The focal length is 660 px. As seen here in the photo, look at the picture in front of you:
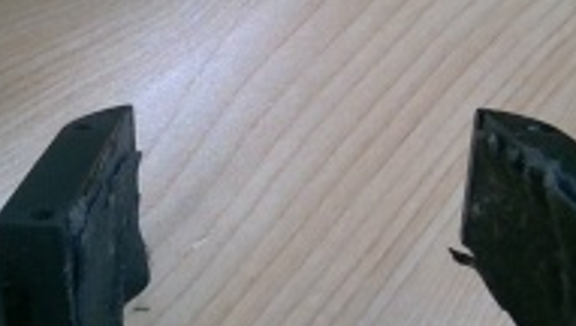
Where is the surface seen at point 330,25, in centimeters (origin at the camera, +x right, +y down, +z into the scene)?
(1.2, -4.0, 19.1)

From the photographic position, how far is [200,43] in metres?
0.171

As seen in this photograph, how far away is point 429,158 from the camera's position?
18.8 cm

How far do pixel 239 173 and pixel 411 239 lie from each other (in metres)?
0.049

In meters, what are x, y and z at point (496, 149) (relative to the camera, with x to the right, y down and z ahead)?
(0.029, -0.002, 0.095)

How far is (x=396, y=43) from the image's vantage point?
0.199m

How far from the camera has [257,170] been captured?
0.164 m

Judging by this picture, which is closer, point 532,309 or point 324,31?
point 532,309

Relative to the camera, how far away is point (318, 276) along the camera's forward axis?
0.160 meters

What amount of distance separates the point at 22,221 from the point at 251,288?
8.9 cm

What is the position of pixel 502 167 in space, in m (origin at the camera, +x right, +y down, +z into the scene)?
(0.030, 0.001, 0.094)

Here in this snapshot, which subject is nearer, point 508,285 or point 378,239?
point 508,285

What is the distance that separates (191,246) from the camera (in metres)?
0.150

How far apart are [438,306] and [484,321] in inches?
0.55

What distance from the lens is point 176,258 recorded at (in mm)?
147

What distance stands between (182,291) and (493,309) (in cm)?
8.5

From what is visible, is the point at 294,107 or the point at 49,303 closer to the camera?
the point at 49,303

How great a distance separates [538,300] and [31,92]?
11.5 cm

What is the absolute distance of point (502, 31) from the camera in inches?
8.64

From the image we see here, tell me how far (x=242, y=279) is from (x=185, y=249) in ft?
0.050

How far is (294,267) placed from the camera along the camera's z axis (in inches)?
6.25

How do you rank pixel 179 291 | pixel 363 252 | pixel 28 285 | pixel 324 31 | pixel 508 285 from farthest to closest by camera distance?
pixel 324 31
pixel 363 252
pixel 179 291
pixel 508 285
pixel 28 285

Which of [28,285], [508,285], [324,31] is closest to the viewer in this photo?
[28,285]
